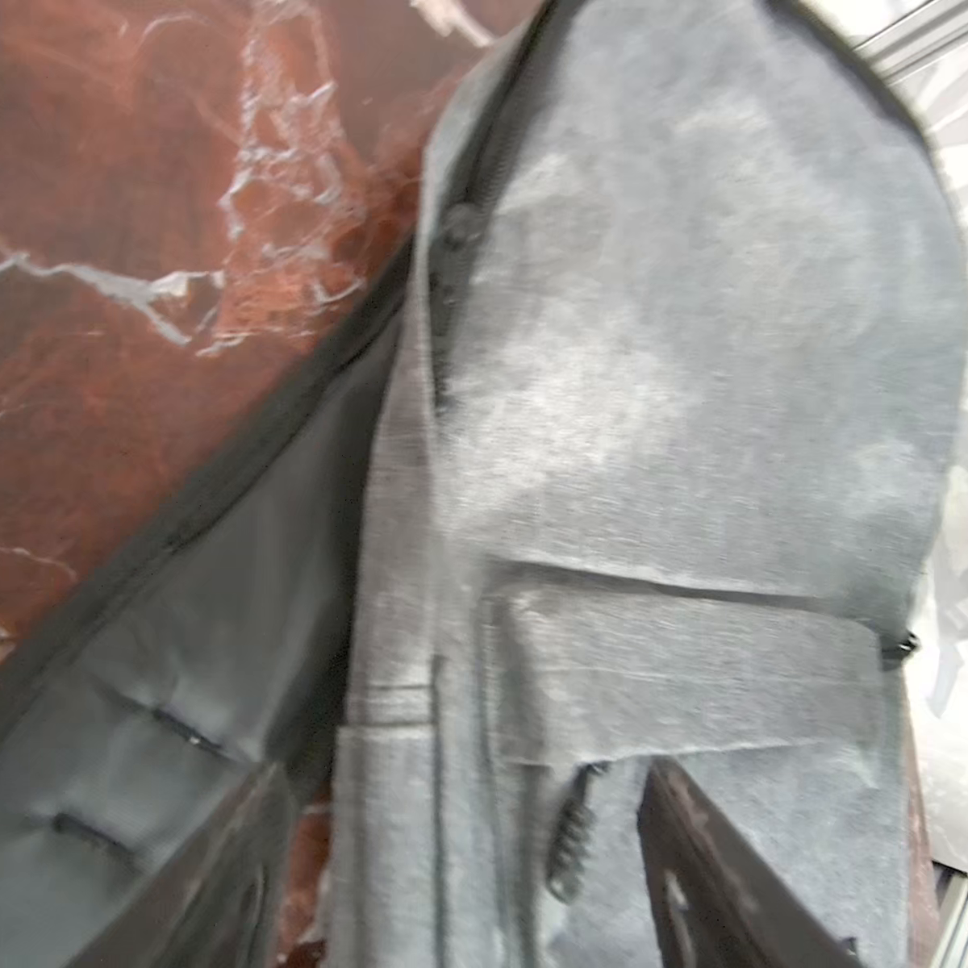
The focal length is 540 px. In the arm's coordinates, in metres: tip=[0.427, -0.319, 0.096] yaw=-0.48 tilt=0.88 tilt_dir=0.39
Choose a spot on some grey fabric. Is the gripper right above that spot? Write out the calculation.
Grey fabric: at (648, 532)
Where the gripper would land: (337, 725)
Error right in the picture ≈ 0.103 m
Error up in the picture ≈ 0.048 m
Picture right, in the arm's axes = (cos(yaw), sin(yaw)) = (cos(-0.48), sin(-0.48)) = (0.887, -0.462)
Picture up, in the arm's axes = (-sin(yaw), cos(yaw)) = (0.462, 0.887)
Move = error right × picture right + error up × picture up = 0.103 × (0.887, -0.462) + 0.048 × (0.462, 0.887) = (0.114, -0.005) m
Goal = tip + move = (0.427, -0.319) + (0.114, -0.005) = (0.541, -0.324) m
Length of the move = √(0.114² + (-0.005)²) = 0.114 m
Lined up (within 0.02 m)? 0.114 ≥ 0.02, so no
